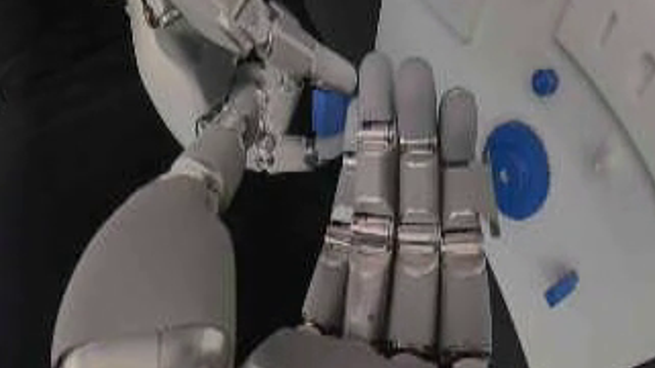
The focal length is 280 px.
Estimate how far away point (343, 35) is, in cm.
54.2
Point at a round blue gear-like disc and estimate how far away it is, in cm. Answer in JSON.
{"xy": [515, 170], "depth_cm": 16.4}
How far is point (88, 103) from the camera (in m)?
1.024
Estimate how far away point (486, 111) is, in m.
0.203
